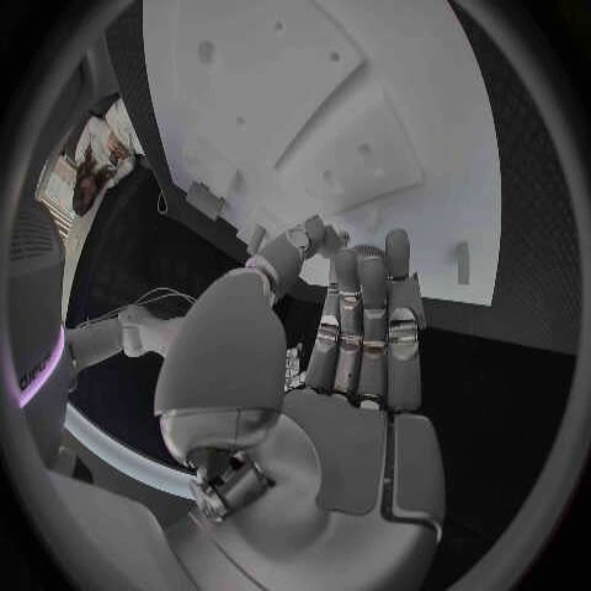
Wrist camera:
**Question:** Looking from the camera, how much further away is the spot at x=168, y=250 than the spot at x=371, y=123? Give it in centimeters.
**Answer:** 89.5 cm

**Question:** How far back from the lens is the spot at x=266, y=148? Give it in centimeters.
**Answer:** 11.7 cm

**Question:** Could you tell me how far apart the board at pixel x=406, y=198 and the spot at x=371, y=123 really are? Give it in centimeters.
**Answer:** 5.8 cm

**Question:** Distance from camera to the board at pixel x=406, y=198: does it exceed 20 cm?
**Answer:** nope

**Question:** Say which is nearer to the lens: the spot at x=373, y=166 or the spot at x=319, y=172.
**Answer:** the spot at x=373, y=166

